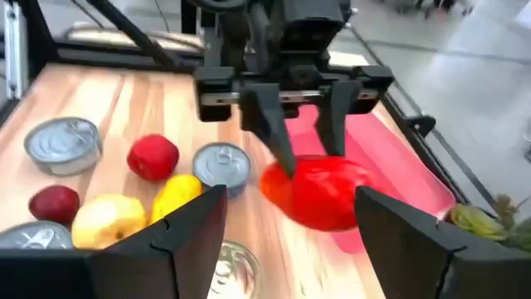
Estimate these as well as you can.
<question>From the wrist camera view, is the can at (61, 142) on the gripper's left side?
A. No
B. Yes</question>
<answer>B.</answer>
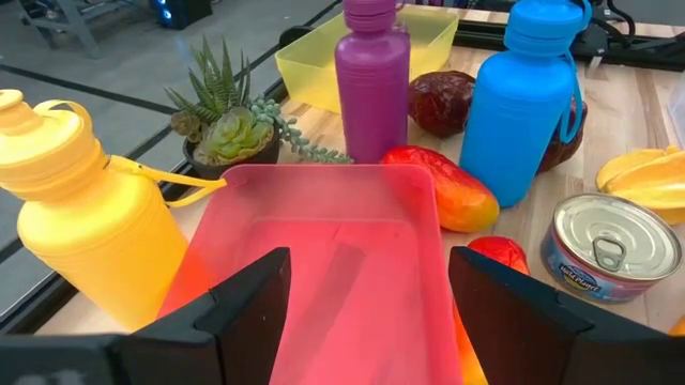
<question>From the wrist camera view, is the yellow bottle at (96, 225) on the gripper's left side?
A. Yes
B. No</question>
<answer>A.</answer>
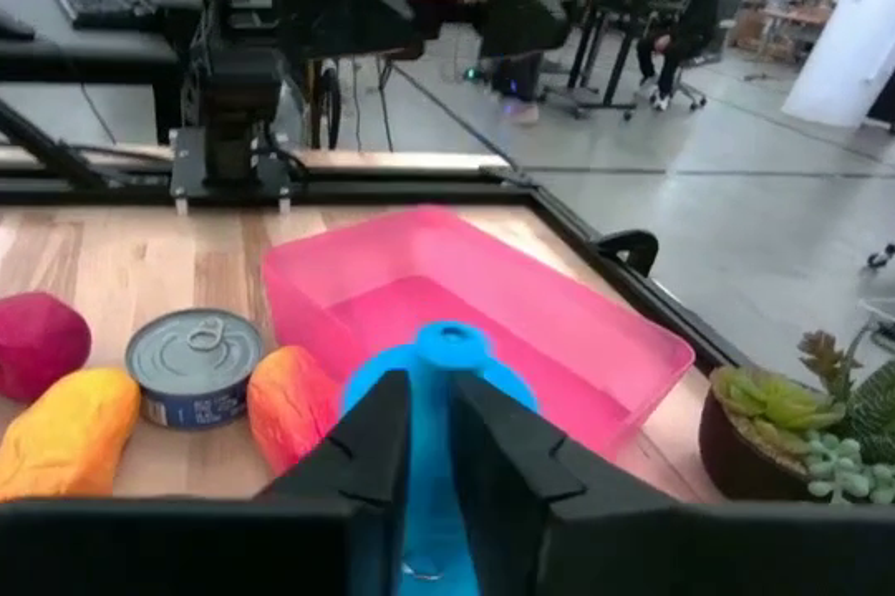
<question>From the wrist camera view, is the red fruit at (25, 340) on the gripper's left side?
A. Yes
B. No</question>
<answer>A.</answer>
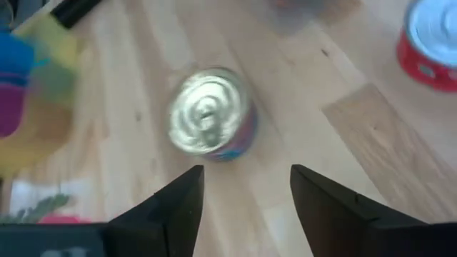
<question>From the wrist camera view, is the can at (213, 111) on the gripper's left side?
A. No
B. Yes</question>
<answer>B.</answer>
